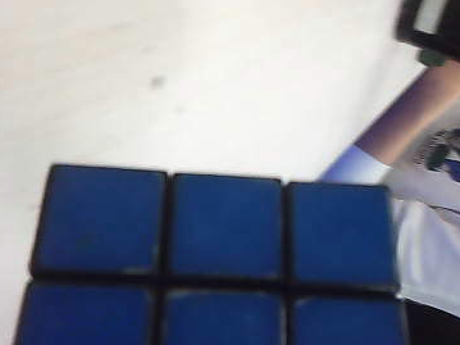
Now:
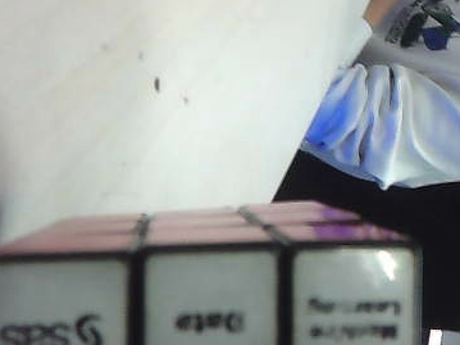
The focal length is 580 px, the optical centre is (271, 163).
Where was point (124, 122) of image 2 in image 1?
[125, 100]
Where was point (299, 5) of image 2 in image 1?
[315, 80]
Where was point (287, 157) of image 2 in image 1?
hidden
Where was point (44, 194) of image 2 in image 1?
[35, 125]
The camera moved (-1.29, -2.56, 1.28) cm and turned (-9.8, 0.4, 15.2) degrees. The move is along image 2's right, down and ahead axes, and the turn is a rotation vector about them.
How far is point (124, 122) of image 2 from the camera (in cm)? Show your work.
In image 1: (125, 100)
Lens distortion: small
Without the rotation = (125, 100) rotated by (9.8, -0.4, -15.2) degrees = (91, 41)
Shift in y = 41 − 122 = -81 px
Pixels from centre = 41 − 163 = -122 px
Depth = (focal length × move down − pixels from centre × move ahead) / shift = (580 × (-2.56) − (-122) × 1.28) / (-81) = (-1484.8 − (-156.16)) / (-81) = -1328.64 / (-81) = 16.4 cm
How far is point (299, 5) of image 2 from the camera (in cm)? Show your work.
In image 1: (315, 80)
Lens distortion: small
Without the rotation = (315, 80) rotated by (9.8, -0.4, -15.2) degrees = (275, -32)
Shift in y = -32 − 5 = -37 px
Pixels from centre = -32 − 163 = -195 px
Depth = (focal length × move down − pixels from centre × move ahead) / shift = (580 × (-2.56) − (-195) × 1.28) / (-37) = (-1484.8 − (-249.6)) / (-37) = -1235.2 / (-37) = 33.4 cm
